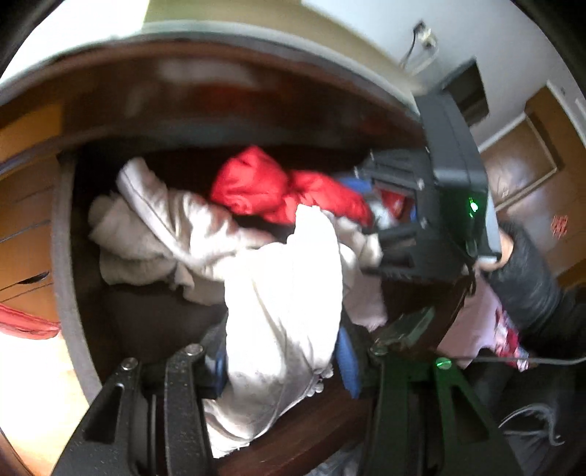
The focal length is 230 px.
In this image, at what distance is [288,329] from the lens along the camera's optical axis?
8.8cm

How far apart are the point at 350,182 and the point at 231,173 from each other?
11.6 centimetres

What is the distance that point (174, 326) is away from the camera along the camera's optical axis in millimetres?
173

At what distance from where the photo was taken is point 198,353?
0.072 m

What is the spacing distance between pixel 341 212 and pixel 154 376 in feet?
0.610

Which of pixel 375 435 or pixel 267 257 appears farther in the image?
pixel 267 257

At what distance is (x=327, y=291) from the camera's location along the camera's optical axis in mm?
95

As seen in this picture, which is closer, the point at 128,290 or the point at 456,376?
the point at 456,376

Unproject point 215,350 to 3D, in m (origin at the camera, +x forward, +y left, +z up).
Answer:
(0.076, 0.027, -0.038)

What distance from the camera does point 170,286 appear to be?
0.179 metres

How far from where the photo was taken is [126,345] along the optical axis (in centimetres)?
14.3

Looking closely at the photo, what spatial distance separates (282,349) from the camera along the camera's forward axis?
8.2cm

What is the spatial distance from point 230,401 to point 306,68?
0.199m

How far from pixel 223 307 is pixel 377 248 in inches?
5.82

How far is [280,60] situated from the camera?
4.20 inches

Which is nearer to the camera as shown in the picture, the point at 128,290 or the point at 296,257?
the point at 296,257

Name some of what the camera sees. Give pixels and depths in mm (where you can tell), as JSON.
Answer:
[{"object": "dark wooden drawer", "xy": [66, 256]}, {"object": "white garment", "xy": [282, 304], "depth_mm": 92}, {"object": "black sleeve", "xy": [527, 271]}]

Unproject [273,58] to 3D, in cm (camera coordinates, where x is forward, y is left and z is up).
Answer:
(10.3, 0.8, 12.1)
